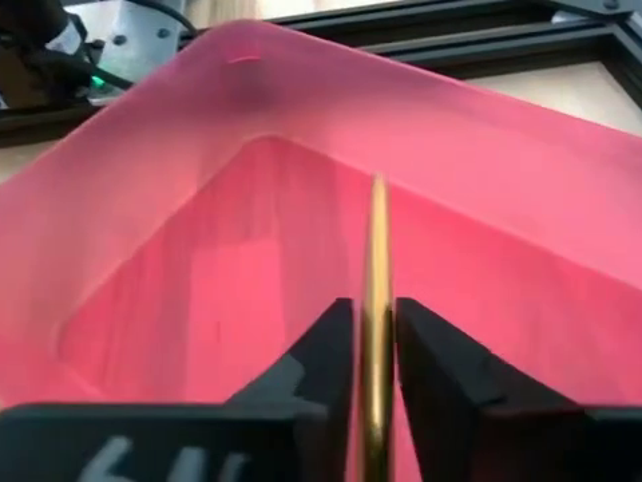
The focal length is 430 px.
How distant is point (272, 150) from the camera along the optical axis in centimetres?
26.5

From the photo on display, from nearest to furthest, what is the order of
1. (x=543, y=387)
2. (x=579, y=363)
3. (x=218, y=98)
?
(x=543, y=387) → (x=579, y=363) → (x=218, y=98)

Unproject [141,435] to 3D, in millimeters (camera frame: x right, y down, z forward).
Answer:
(-14, 15, 34)

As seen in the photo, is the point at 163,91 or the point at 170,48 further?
the point at 170,48

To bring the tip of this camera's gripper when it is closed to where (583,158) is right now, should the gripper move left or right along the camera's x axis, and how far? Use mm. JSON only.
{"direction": "right", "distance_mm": 94}

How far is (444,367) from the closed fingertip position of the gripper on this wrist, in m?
0.041

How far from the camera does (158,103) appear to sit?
216 millimetres

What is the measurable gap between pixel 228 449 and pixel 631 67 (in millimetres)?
341

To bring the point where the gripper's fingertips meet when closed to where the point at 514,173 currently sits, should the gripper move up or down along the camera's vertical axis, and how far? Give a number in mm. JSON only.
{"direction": "up", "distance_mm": 50}

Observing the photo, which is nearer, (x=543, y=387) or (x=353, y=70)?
(x=543, y=387)

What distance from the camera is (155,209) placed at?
0.236 m

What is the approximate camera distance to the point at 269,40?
0.755 feet

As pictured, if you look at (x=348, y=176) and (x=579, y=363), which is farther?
(x=348, y=176)

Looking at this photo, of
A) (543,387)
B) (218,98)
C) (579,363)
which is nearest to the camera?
(543,387)

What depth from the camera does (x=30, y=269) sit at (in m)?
0.189

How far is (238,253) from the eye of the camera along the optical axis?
0.232 meters

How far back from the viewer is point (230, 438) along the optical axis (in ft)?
0.112

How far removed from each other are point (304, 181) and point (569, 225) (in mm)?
139

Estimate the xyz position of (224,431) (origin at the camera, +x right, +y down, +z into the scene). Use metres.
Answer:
(-0.008, 0.015, 0.034)

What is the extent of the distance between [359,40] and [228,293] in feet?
0.691

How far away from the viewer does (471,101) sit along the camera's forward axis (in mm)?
186

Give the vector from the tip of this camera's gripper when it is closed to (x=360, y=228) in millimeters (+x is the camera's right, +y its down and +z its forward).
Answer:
(8, -26, 122)

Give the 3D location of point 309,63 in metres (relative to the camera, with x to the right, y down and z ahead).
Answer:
(-0.006, -0.093, 0.226)

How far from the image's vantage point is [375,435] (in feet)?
0.262

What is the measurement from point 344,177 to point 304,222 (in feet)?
0.122

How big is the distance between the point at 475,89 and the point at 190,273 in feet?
0.540

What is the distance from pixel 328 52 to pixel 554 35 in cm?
17.7
